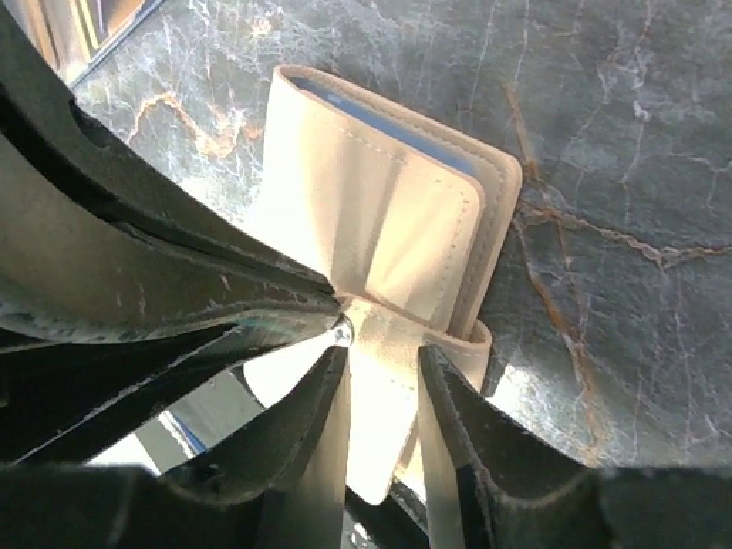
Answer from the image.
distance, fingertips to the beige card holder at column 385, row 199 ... 3.8 centimeters
